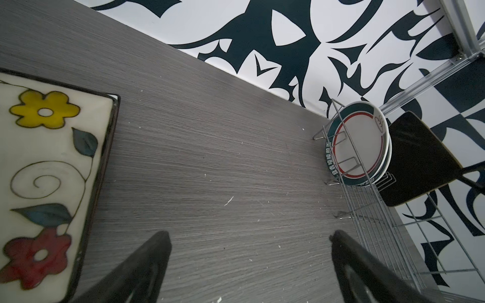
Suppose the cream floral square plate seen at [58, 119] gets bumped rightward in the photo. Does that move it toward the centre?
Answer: yes
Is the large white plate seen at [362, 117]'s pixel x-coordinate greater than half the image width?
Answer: yes
